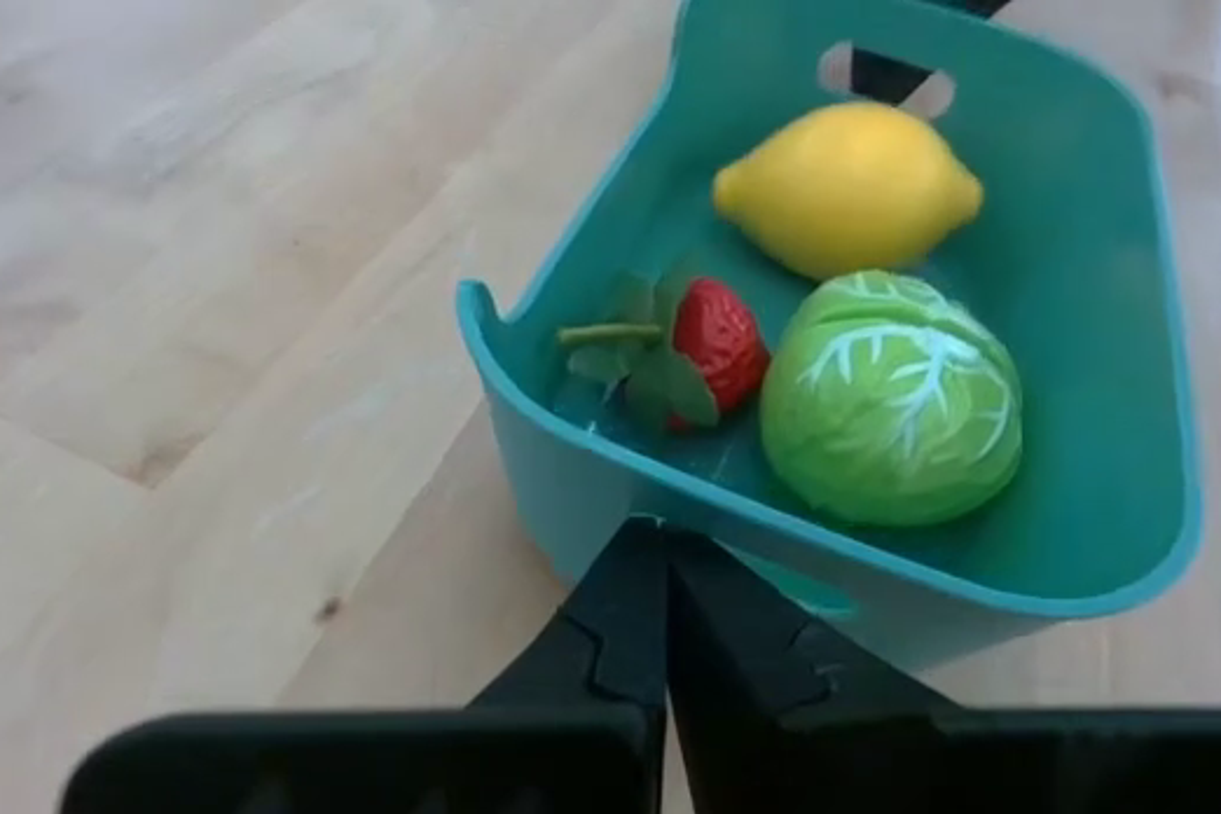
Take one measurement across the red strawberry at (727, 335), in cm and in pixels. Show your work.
Physical size ≈ 1.6 cm
Opposite edges: (690, 362), (752, 319)
Size in pixels = √((752 - 690)² + (362 - 319)²) = 75 px
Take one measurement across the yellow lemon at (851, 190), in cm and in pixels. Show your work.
Physical size ≈ 4.6 cm
Opposite edges: (769, 253), (933, 129)
Size in pixels = √((933 - 769)² + (253 - 129)²) = 206 px
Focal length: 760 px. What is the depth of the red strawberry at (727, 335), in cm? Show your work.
Distance = focal length × physical size / size in pixels = 760 × 1.6 / 75 = 16.2 cm
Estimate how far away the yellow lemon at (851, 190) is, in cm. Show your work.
Distance = focal length × physical size / size in pixels = 760 × 4.6 / 206 = 17.0 cm
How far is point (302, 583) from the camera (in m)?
0.14
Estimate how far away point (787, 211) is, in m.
0.18
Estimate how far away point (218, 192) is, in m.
0.20
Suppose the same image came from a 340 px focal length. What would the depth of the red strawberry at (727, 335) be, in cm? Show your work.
Distance = focal length × physical size / size in pixels = 340 × 1.6 / 75 = 7.3 cm
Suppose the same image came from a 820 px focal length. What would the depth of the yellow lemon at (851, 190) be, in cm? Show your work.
Distance = focal length × physical size / size in pixels = 820 × 4.6 / 206 = 18.3 cm
